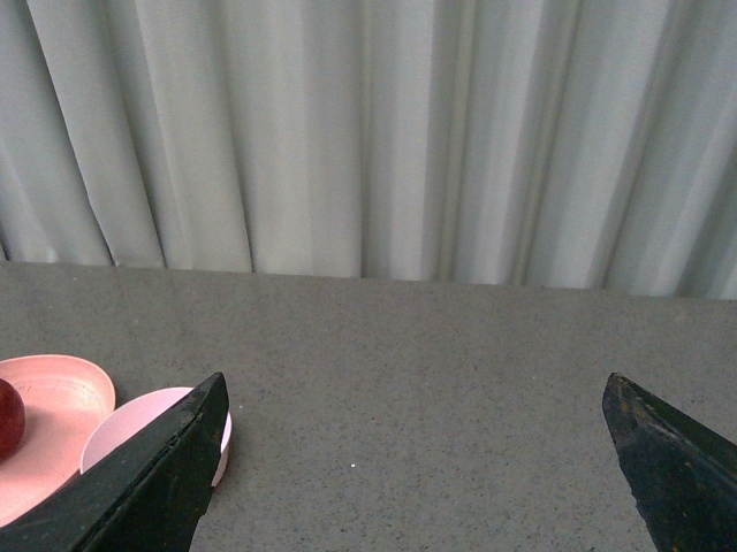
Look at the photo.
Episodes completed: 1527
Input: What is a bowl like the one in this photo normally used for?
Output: It is normally used for holding or serving food.
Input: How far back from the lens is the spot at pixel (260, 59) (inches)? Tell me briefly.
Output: Approximately 22.8 inches.
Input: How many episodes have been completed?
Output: 1527 episodes have been completed.
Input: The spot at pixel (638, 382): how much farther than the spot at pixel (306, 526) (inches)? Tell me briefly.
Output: Roughly 6.0 inches farther from the camera.
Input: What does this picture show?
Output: A speckled grey surface in front of a pale grey curtain, with a pink plate holding a dark red round object and a pale pink bowl at the left, and two dark gripper fingers in the lower corners.
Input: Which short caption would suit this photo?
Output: Pink dishes on a grey tabletop, seen between a gripper's dark fingers.
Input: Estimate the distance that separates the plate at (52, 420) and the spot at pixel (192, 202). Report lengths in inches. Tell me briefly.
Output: 13.1 inches or so.
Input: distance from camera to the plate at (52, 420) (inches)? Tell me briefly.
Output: 18.4 inches, roughly.
